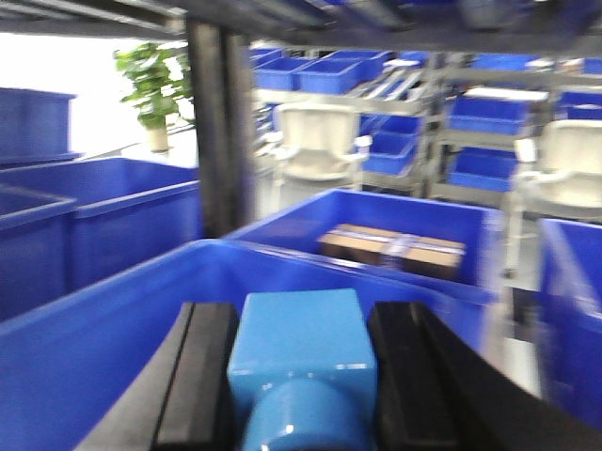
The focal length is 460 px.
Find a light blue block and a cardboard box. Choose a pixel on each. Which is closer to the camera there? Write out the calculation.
Light blue block: at (302, 366), depth ≈ 9.2 cm
Cardboard box: at (434, 257), depth ≈ 82.0 cm
Compare the depths: 9.2 < 82.0
Closer: light blue block
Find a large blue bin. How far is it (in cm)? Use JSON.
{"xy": [579, 362], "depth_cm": 51.7}
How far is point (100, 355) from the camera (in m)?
0.451
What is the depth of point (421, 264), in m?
0.798
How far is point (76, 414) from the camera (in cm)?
43.4
